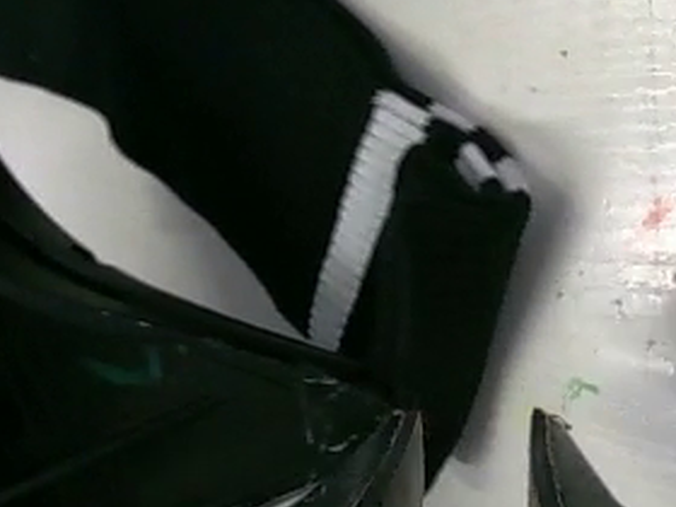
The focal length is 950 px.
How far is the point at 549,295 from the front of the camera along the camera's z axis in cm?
17.0

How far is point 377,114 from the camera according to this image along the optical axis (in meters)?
0.183

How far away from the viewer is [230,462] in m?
0.190

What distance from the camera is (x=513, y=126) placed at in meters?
0.167

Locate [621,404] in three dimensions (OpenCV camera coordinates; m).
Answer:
(0.050, 0.027, 0.163)

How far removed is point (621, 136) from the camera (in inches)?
5.85

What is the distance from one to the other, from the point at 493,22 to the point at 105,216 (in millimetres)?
178

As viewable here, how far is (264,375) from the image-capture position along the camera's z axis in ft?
0.616

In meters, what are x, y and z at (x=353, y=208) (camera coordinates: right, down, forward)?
(0.004, -0.009, 0.192)

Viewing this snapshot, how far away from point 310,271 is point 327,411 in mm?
36

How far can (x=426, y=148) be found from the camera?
0.171 m

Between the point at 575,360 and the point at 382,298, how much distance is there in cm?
4.2

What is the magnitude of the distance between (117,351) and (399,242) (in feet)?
0.196

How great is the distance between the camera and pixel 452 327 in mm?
177

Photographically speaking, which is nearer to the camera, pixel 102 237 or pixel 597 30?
pixel 597 30

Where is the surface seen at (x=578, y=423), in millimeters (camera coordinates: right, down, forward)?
(45, 32, 172)

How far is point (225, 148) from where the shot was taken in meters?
0.222

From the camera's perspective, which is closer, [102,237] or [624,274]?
[624,274]

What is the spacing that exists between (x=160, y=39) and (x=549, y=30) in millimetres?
105

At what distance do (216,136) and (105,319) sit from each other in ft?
0.180
